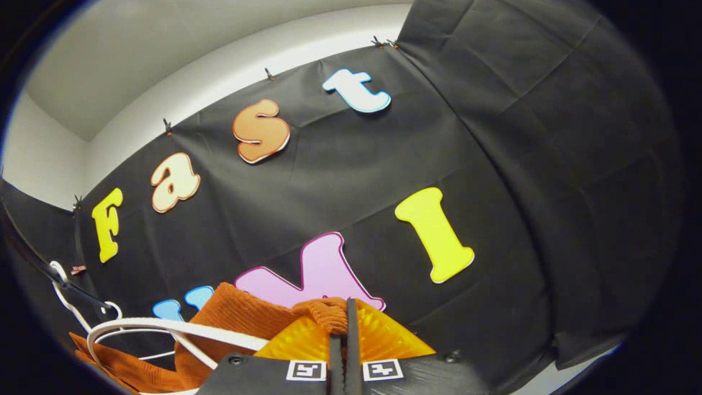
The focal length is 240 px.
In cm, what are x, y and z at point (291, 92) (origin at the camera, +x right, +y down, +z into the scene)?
(-22.8, -45.9, 78.2)

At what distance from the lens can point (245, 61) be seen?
114.2 cm

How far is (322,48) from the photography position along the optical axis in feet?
3.54

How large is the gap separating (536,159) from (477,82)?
0.37 meters

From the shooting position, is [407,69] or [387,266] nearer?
[387,266]

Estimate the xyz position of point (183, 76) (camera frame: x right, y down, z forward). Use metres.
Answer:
(-1.288, -1.055, 1.175)

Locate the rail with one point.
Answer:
(34,262)

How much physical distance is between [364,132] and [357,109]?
11.7cm

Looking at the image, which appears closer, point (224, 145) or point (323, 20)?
point (224, 145)

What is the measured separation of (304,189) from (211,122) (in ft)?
1.71

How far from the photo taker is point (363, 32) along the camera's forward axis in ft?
4.01

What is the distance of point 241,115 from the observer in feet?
2.42

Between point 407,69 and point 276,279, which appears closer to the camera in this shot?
point 276,279

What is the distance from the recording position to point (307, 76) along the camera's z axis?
819 mm

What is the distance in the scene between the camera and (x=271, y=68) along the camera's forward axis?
3.044ft

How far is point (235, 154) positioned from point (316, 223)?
38.8 cm

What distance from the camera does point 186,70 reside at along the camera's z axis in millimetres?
1206

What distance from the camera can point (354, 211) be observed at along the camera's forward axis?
603 mm
